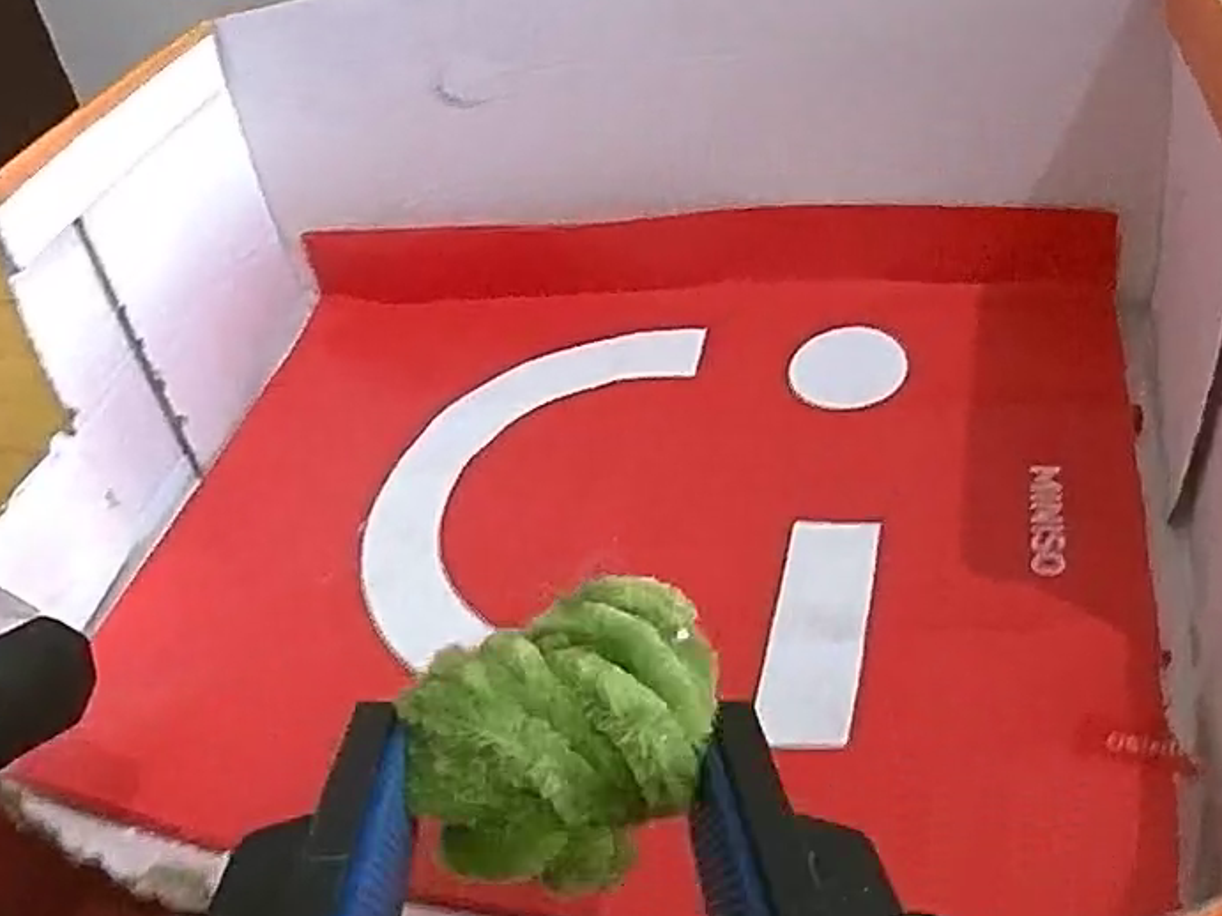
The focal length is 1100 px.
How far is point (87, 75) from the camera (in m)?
1.506
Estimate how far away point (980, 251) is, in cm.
28.3
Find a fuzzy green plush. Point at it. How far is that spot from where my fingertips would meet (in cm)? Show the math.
Where the fingertips would meet: pixel (551, 760), depth ≈ 12.9 cm
Fuzzy green plush: pixel (568, 731), depth ≈ 11.0 cm
Forward = object depth - fingertip depth = 11.0 - 12.9 = -1.9 cm
Right of the fingertips ≈ 0.2 cm
Down from the fingertips ≈ -0.9 cm
Total distance = √(forward² + right² + down²) = √((-1.9)² + 0.2² + (-0.9)²) = 2.1 cm
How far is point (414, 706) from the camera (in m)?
0.114
